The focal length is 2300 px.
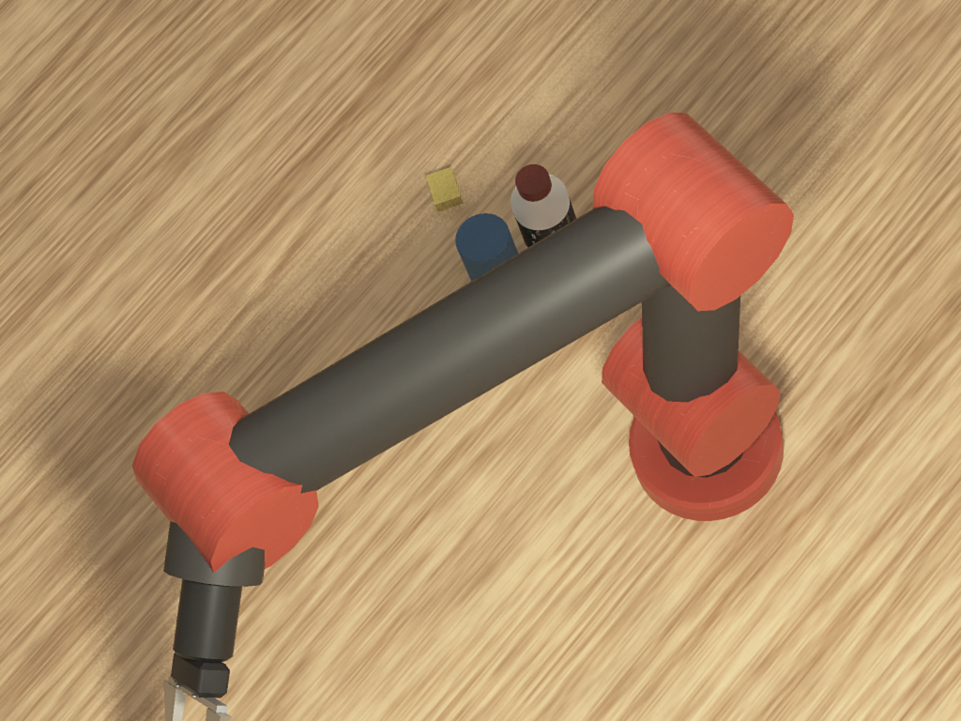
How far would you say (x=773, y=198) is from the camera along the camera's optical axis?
1.60 m

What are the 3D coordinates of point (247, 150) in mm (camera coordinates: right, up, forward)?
(-223, 201, 2200)

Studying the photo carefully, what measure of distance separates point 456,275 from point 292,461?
0.44m

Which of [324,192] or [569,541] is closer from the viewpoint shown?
[569,541]

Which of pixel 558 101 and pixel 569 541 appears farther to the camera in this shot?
pixel 558 101

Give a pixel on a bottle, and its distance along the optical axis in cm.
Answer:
[540,204], 200.0 cm

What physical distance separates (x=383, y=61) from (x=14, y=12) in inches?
15.79

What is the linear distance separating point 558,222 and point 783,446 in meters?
0.28

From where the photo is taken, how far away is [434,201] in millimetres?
2118

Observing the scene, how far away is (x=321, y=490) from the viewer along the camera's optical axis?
202.8 centimetres

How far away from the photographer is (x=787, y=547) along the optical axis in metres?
1.92

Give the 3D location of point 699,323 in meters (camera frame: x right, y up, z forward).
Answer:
(0.162, 0.027, 1.704)

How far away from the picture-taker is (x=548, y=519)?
1.97 m

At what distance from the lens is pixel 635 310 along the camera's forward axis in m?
2.04

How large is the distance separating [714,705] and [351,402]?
1.397ft

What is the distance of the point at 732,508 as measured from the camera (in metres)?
1.92

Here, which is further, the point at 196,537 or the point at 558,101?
the point at 558,101

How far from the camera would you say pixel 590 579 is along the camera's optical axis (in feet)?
6.37
